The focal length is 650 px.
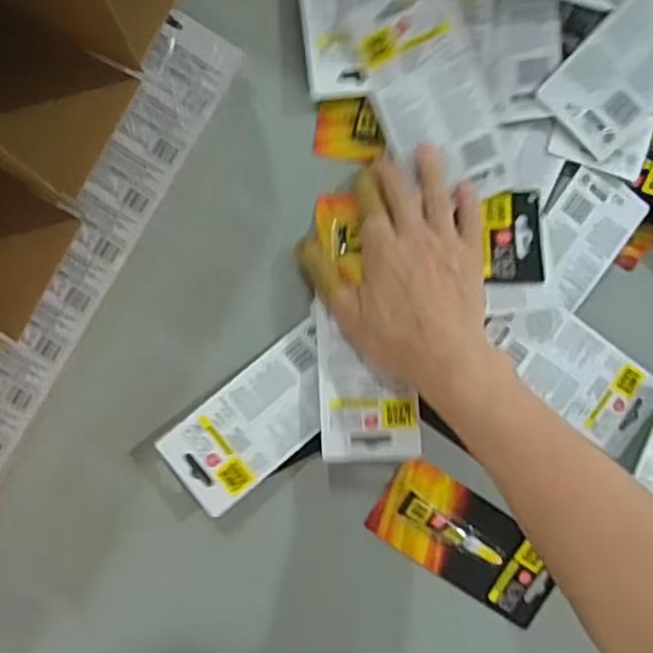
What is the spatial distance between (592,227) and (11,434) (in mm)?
435

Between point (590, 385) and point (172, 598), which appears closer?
point (172, 598)

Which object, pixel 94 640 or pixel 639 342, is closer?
pixel 94 640

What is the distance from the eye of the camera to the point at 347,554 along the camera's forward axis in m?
0.501

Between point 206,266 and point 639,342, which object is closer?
point 206,266

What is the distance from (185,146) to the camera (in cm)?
42.1

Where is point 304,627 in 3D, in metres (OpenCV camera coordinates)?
(-0.019, 0.230, 0.497)

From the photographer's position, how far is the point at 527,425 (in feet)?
1.287

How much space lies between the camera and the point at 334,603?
500 millimetres

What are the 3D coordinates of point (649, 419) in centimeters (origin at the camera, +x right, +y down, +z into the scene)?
(23.3, 6.9, 53.2)

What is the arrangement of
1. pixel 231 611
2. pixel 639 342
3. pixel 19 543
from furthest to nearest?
pixel 639 342
pixel 231 611
pixel 19 543

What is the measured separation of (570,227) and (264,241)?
22.0 centimetres

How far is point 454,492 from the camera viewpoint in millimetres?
516

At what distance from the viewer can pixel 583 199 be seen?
505 mm

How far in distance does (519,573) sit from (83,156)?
444 mm

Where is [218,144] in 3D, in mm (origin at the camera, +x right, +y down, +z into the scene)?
(-80, -131, 462)

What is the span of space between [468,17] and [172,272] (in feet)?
0.885

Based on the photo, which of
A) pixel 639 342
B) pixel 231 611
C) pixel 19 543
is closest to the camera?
pixel 19 543

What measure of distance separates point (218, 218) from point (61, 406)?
178mm

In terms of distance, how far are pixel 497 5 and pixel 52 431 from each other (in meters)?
0.435

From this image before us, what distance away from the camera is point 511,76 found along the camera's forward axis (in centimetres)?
48.3

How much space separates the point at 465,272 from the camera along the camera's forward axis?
1.463 ft

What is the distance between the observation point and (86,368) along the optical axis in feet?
1.456
